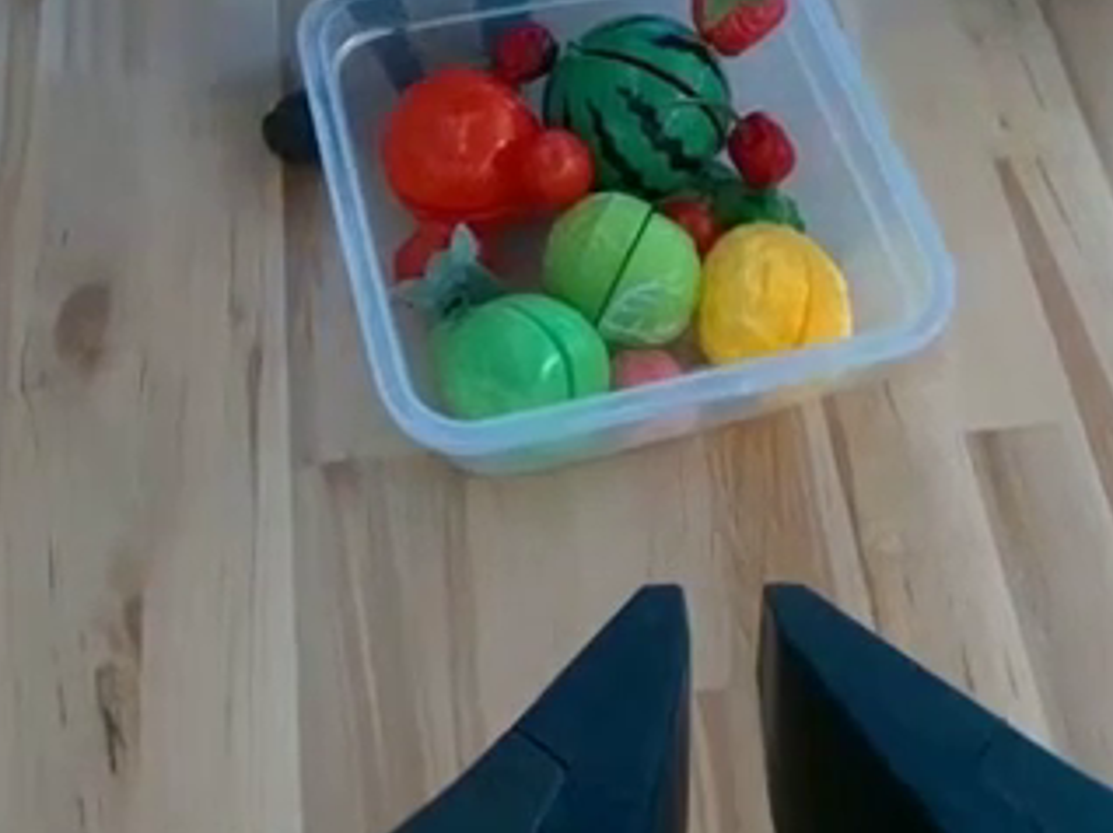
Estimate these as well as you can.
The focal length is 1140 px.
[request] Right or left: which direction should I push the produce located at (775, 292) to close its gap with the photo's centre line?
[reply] left
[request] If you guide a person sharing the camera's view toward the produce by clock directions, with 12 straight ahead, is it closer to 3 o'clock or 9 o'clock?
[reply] 3 o'clock
